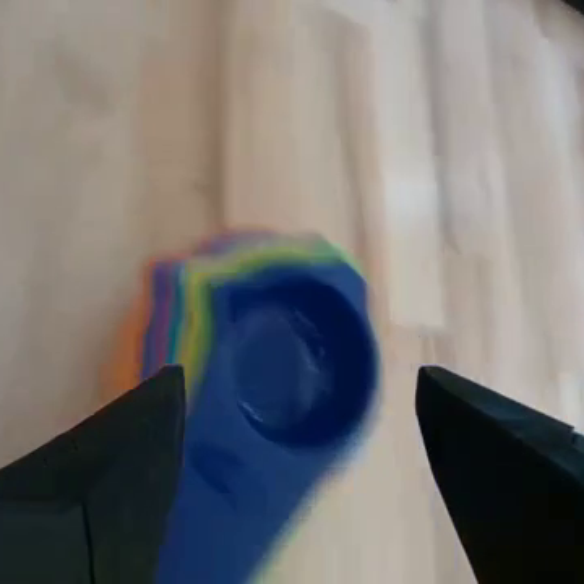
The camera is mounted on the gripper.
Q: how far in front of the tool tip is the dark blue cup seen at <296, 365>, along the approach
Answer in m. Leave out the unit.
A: 0.038
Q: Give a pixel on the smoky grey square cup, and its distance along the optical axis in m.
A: No smoky grey square cup in this image.
